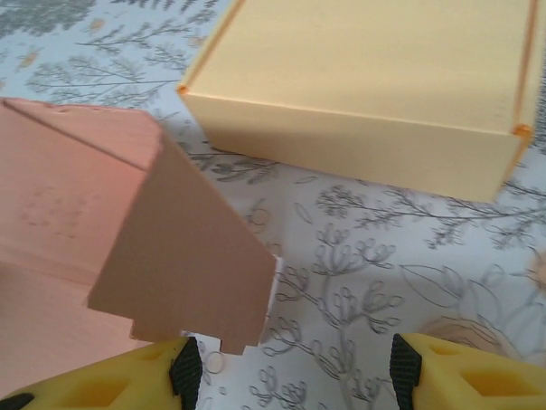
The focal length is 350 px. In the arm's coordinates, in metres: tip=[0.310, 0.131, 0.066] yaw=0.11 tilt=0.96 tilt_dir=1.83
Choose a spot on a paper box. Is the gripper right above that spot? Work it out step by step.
Paper box: at (412, 94)
Spot straight below the gripper: (324, 371)
Gap right in the picture: about 0.047 m
Gap up in the picture: about 0.093 m
Picture right, in the arm's axes = (cos(yaw), sin(yaw)) = (cos(0.11), sin(0.11)) = (0.994, 0.110)
Picture up, in the arm's axes = (-sin(yaw), cos(yaw)) = (-0.110, 0.994)
Move = gap right * picture right + gap up * picture up = 0.047 * (0.994, 0.110) + 0.093 * (-0.110, 0.994) = (0.036, 0.098) m
Target = tip + move = (0.310, 0.131) + (0.036, 0.098) = (0.346, 0.229) m
Length of the move = sqrt(0.036^2 + 0.098^2) = 0.104 m
Lined up (within 0.02 m)? 0.104 >= 0.02, so no
